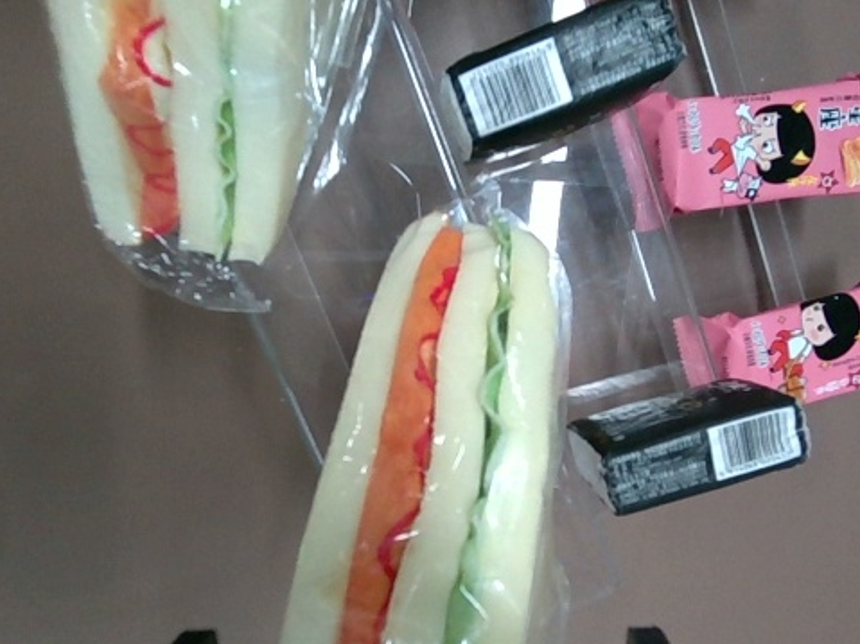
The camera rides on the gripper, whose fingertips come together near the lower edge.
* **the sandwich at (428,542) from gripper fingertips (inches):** 0.9
